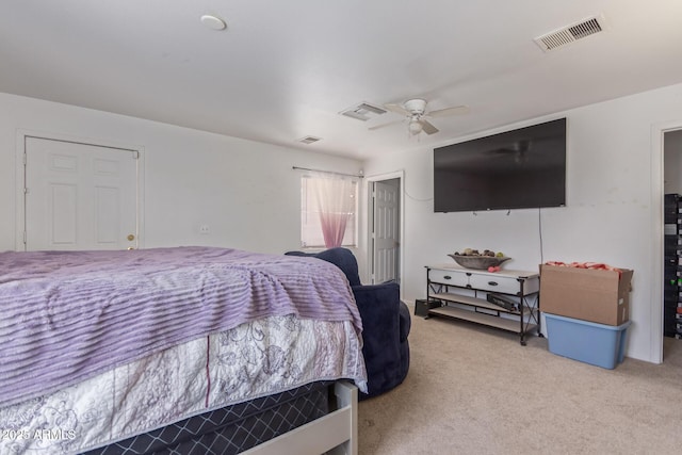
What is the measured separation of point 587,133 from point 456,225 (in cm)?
168

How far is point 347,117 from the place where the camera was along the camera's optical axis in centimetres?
344

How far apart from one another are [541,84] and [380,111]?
1388 millimetres

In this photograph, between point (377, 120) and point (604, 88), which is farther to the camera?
point (377, 120)

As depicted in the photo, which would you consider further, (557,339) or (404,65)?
(557,339)

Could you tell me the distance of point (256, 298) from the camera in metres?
1.27

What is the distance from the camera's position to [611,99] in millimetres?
2986

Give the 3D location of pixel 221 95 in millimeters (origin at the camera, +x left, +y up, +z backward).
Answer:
(1082, 1193, -2877)

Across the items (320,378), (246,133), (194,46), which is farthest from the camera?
(246,133)

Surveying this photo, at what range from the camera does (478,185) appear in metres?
3.90

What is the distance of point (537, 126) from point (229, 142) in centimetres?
361

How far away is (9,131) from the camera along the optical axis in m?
2.87

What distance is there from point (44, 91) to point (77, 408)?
3.16m

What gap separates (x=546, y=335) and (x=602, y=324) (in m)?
0.82

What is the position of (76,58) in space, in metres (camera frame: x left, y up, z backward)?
(1.88, 1.20, -2.26)

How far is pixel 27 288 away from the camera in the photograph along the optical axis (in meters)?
0.92

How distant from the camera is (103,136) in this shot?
330 centimetres

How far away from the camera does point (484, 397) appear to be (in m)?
2.12

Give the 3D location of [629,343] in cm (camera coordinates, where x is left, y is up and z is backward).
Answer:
(-260, -105, -288)

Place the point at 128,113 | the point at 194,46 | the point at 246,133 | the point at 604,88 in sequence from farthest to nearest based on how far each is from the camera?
the point at 246,133, the point at 128,113, the point at 604,88, the point at 194,46

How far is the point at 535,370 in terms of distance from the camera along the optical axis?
8.43ft

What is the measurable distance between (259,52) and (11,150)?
256 centimetres
